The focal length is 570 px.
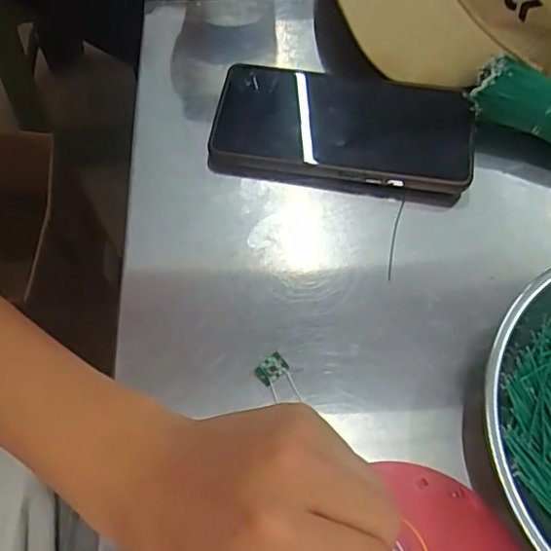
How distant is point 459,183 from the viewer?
0.348m

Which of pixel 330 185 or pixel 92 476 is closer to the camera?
pixel 92 476

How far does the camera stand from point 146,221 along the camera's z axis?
0.355 metres

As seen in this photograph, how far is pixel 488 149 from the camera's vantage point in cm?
38.5

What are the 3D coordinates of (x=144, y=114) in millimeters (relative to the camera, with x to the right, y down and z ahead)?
(-88, -109, 385)

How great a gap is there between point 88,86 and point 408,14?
993 mm

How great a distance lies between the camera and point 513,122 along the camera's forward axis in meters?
0.365

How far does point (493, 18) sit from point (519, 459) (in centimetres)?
27.7

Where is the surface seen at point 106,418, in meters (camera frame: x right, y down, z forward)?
(-0.078, 0.066, 0.262)

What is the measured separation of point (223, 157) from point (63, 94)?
98.2cm

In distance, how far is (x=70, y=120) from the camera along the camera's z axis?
1.167 metres

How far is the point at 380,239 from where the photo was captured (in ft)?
1.123

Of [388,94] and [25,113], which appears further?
[25,113]

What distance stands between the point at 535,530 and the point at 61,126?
1.139m

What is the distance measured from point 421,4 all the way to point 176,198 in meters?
0.215

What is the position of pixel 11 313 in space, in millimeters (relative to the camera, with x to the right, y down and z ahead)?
(-136, 20, 292)

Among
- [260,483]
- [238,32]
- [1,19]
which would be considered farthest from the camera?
[1,19]

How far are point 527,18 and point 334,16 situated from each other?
128mm

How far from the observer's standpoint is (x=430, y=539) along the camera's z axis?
27.2cm

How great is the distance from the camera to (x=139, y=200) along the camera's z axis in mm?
364

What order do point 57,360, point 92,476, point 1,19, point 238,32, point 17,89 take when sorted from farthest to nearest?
point 17,89 > point 1,19 > point 238,32 > point 57,360 > point 92,476

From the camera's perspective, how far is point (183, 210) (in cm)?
35.8

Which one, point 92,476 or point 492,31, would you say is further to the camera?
point 492,31
